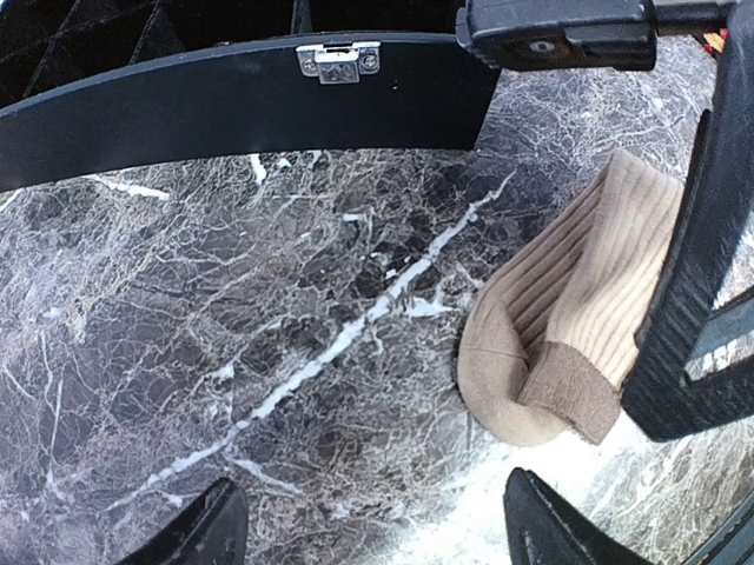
Input: If the bare marble located at column 242, row 318 were exchanged with the darker brown cuff located at column 563, row 385, would the bare marble located at column 242, row 318 have to travel rightward in the camera's view?
Output: yes
Input: When swapping the tan sock located at column 590, row 352 and the bare marble located at column 242, row 318, which object travels toward the right of the frame: the tan sock located at column 590, row 352 or the bare marble located at column 242, row 318?
Output: the bare marble
Input: After a left-right mirror of this image, would the tan sock located at column 590, row 352 sit in the right or left half?
Output: left
Input: Turned upside down by a half turn, would the image show the darker brown cuff located at column 563, row 385 in its left half?
Output: yes
